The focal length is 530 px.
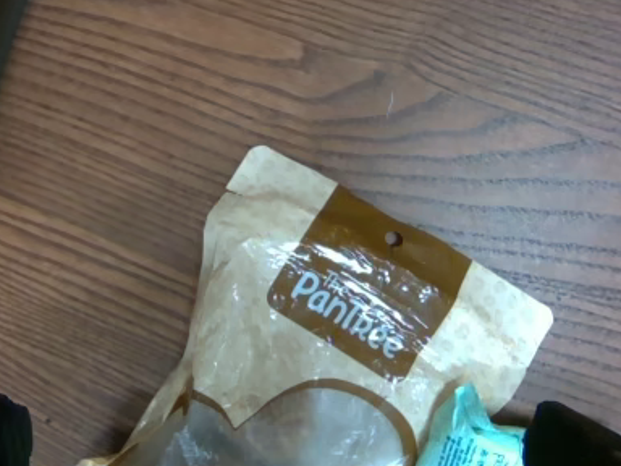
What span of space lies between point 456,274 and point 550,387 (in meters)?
0.066

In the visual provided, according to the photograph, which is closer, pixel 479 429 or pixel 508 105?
pixel 479 429

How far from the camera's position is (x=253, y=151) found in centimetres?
24.8

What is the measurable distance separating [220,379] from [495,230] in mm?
138

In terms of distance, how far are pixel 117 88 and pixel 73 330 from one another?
12.4 centimetres

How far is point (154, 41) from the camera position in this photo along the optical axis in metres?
0.257

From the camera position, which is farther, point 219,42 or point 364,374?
point 219,42

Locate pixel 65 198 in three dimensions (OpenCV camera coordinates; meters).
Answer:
(-0.124, -0.018, 0.257)

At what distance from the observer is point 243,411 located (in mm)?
213

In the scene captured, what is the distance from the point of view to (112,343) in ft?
0.831

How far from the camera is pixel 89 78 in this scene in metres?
0.258

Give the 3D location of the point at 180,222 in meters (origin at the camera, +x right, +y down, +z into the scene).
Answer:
(-0.064, -0.005, 0.253)

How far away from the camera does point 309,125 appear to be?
0.250 meters

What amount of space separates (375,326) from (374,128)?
0.091 meters

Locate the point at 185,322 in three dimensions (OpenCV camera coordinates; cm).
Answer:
(-6.1, 4.4, 25.1)

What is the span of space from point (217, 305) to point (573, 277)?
6.17 inches

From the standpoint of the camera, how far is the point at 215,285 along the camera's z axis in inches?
8.64

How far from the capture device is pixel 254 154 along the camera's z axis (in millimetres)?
248

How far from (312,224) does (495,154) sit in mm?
90

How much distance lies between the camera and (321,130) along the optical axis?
0.249m

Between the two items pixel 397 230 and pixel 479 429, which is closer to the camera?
pixel 479 429
